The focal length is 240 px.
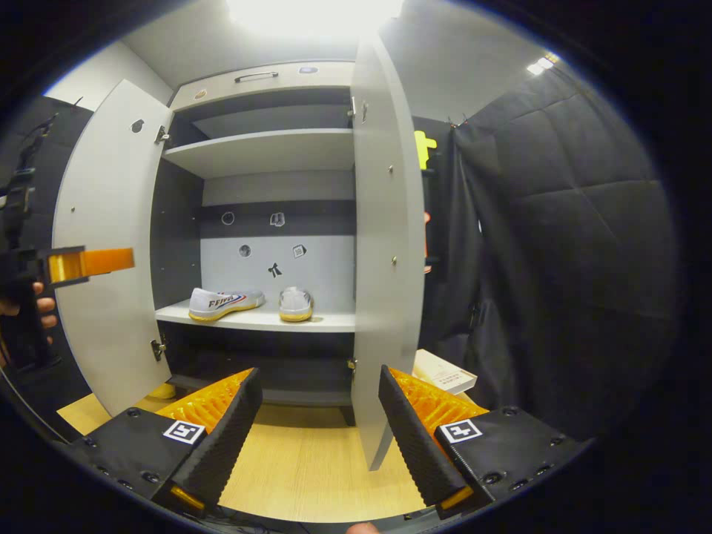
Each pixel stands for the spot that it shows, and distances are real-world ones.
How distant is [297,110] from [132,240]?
1.832ft

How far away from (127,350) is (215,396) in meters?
0.432

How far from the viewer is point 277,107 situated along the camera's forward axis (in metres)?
0.479

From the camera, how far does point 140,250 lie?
0.345m

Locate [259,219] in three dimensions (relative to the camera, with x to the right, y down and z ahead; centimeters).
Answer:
(-28.8, -16.4, 65.9)

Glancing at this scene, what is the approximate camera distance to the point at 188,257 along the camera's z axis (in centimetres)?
56.1

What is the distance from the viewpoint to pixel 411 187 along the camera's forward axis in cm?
18.4

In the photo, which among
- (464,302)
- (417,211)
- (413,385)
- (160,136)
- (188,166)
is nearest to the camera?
(413,385)

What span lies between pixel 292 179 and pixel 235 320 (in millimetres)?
496

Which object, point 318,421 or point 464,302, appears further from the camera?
point 464,302

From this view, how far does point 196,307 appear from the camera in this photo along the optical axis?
0.396 metres

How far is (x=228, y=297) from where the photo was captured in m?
0.455

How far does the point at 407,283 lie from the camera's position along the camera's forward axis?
0.615 feet

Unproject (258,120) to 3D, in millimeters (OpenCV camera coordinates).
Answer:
(-264, -495, 526)

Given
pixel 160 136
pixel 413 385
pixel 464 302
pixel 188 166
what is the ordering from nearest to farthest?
pixel 413 385 → pixel 160 136 → pixel 188 166 → pixel 464 302

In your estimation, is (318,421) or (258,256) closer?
(318,421)

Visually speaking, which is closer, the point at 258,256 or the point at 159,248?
the point at 159,248

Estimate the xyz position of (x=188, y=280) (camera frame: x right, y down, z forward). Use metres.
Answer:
(-0.482, 0.043, 0.563)

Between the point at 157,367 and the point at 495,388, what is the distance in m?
1.277

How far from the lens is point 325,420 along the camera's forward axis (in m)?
0.465

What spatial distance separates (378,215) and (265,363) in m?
0.535

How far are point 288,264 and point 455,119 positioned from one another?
1.309 meters

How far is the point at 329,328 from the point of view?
42.6 centimetres
